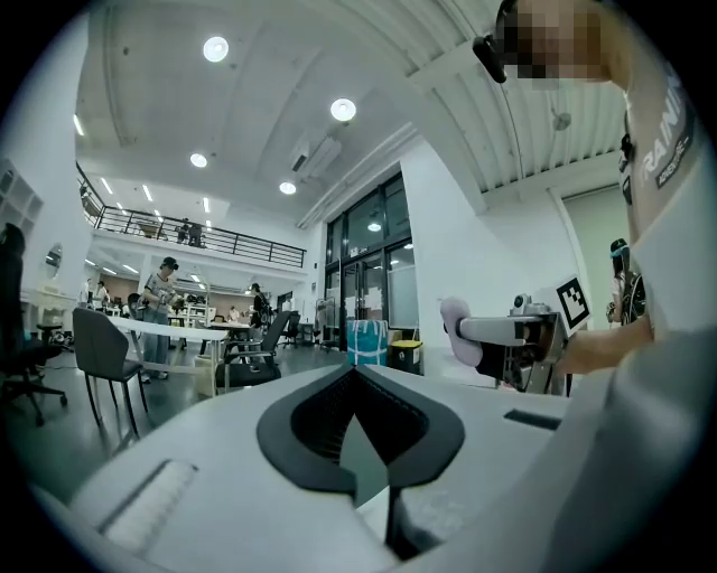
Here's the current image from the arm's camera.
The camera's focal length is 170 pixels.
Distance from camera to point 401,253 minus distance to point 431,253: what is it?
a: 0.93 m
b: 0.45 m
a
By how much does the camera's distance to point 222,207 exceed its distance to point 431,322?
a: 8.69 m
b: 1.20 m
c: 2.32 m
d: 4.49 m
c
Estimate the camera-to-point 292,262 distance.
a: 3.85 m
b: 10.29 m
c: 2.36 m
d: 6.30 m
d
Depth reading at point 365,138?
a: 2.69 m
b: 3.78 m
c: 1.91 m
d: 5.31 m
b
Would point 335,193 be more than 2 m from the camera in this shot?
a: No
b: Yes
b
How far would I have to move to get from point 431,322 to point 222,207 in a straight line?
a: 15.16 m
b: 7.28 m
b
